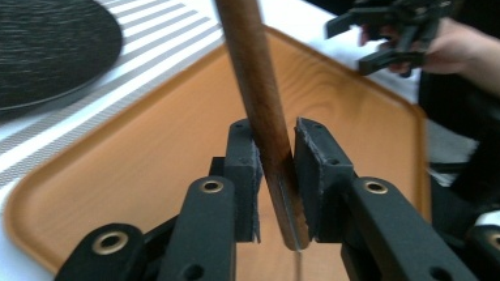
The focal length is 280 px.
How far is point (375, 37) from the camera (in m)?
0.393
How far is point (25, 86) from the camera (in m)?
0.221
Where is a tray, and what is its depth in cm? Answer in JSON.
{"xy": [119, 178], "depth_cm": 20.1}
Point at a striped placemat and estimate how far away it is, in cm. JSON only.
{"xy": [170, 35], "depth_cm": 35.3}
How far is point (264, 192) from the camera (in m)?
0.228
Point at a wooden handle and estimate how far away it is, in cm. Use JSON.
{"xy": [246, 21], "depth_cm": 7.5}
